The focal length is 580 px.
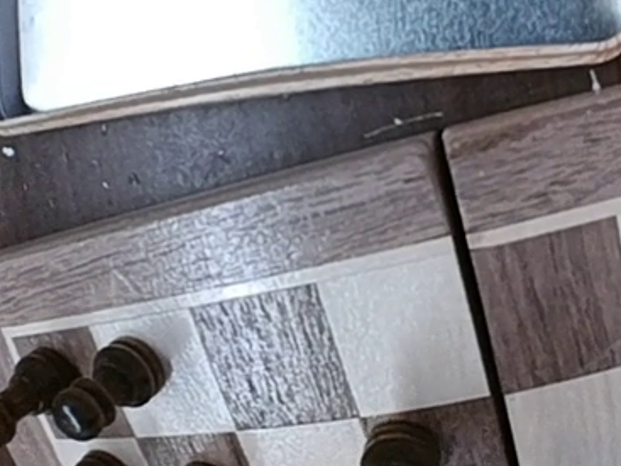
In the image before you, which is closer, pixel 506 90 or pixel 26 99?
pixel 506 90

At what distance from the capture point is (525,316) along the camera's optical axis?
0.10 metres

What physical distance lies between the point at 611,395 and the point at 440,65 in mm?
75

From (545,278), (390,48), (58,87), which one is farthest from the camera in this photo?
(58,87)

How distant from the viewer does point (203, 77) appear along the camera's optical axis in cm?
13.3

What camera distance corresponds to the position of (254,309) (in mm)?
116

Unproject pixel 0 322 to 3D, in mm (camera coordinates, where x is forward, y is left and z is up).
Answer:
(140, 84, -25)

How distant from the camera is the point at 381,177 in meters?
0.10

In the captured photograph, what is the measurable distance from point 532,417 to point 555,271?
0.103 ft

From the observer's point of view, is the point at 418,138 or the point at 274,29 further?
the point at 274,29

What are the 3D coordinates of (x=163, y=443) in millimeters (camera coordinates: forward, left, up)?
(133, 37, -52)

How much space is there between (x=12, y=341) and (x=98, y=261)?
0.04 meters

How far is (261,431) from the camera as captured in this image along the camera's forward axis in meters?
0.12

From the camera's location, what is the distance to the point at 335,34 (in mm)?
122

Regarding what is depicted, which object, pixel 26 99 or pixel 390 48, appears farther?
pixel 26 99

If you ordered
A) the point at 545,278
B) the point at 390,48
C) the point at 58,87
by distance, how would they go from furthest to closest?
the point at 58,87 → the point at 390,48 → the point at 545,278

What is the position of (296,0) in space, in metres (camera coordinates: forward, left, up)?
(0.123, 0.004, 0.052)

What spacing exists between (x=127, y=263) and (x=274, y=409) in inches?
1.75

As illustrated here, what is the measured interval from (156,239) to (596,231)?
0.09 m

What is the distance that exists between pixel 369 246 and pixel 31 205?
0.11 m

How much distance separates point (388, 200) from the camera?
0.338 feet

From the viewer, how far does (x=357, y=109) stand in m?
0.13

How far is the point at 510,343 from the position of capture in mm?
103
